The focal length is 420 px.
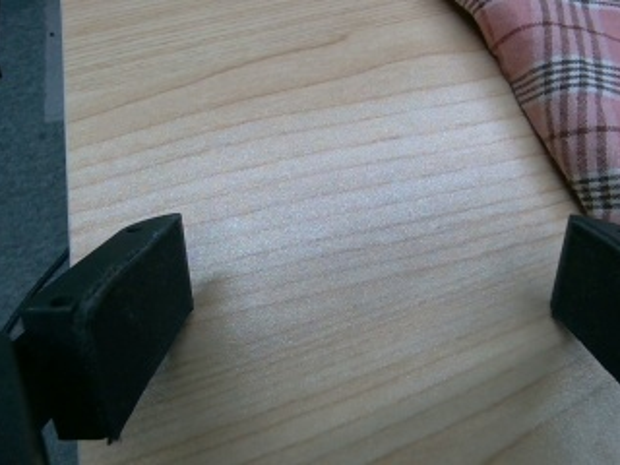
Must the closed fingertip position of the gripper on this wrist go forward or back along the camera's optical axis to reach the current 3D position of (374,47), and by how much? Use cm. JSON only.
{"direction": "forward", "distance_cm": 2.2}

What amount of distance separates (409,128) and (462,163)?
1.8 cm

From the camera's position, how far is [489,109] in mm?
122

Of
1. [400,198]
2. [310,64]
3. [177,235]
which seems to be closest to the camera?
[177,235]

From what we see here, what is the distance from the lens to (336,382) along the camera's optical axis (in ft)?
0.302

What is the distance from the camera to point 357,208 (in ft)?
0.361

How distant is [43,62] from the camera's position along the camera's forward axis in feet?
3.633

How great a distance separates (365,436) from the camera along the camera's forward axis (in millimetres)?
87

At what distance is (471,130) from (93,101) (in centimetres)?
11.3

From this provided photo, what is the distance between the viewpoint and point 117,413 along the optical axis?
6.6 centimetres

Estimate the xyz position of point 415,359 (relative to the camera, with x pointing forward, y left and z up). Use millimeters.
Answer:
(93, -24, -28)

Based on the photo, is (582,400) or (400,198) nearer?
(582,400)

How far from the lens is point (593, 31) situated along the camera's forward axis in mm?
108

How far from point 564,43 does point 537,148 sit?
2.8 centimetres

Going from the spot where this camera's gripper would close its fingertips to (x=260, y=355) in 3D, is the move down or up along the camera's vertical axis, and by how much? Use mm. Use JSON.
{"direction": "down", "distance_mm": 20}

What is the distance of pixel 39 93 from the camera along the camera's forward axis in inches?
41.76

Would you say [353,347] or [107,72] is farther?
[107,72]

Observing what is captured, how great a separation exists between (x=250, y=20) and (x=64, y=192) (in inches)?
36.68

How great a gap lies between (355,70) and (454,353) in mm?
89

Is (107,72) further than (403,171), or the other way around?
(107,72)

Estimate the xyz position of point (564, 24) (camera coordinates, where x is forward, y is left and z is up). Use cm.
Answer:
(10.9, -6.9, 5.7)

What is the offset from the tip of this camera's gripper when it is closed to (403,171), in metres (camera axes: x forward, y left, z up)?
(0.001, -0.009, 0.024)

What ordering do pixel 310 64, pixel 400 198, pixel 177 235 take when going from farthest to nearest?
1. pixel 310 64
2. pixel 400 198
3. pixel 177 235

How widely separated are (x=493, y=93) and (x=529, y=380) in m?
0.083

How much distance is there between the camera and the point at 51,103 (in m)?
1.043

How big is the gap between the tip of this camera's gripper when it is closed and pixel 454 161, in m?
0.036

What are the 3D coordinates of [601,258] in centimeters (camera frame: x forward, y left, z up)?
(7.3, -5.3, -0.5)
